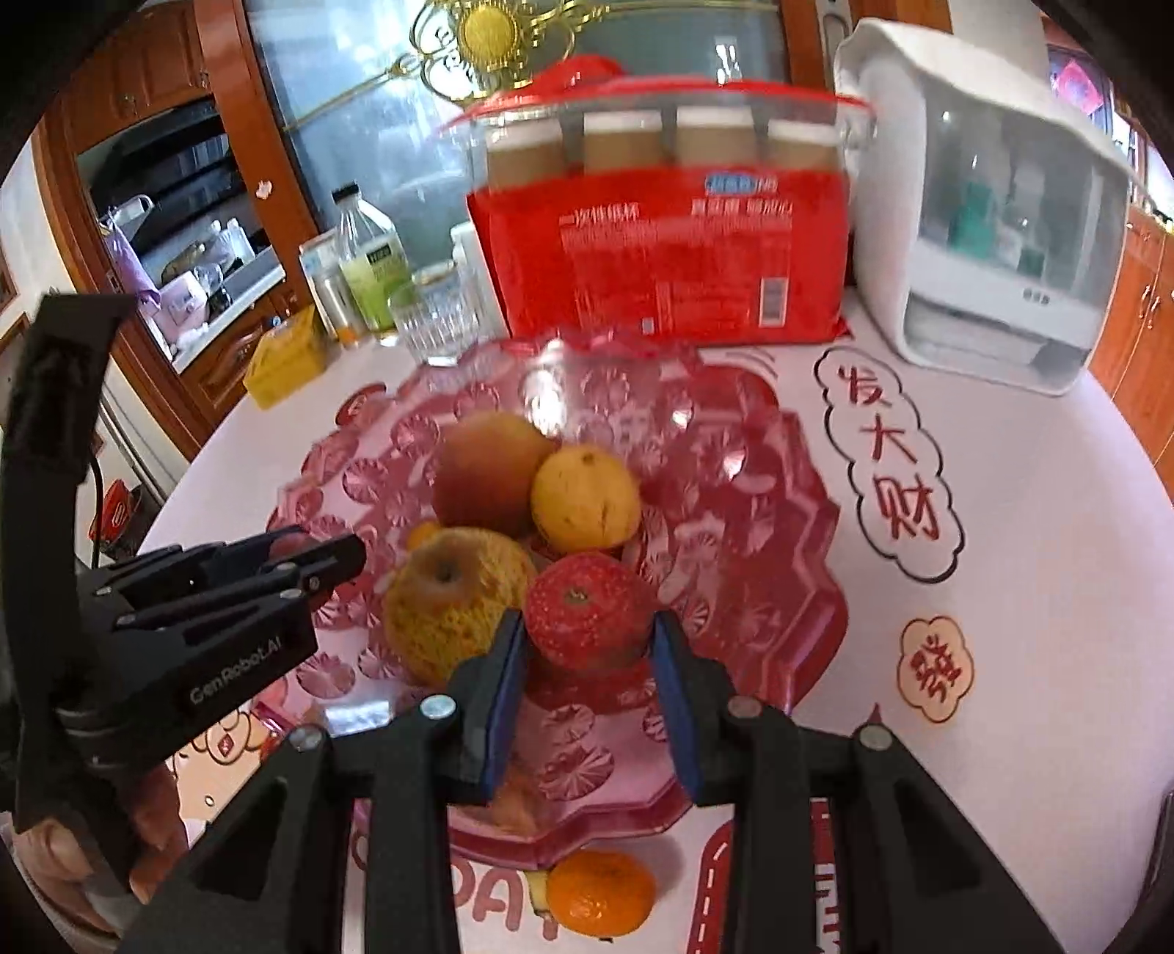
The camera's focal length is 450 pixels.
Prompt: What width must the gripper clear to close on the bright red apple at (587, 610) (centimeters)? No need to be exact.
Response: 3cm

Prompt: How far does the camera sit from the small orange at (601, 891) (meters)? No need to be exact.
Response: 0.11m

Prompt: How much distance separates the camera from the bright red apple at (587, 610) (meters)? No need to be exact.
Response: 0.11m

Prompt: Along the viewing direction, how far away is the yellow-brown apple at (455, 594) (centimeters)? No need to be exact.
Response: 16cm

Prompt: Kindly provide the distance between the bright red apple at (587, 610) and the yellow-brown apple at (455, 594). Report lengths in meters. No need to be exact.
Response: 0.07m

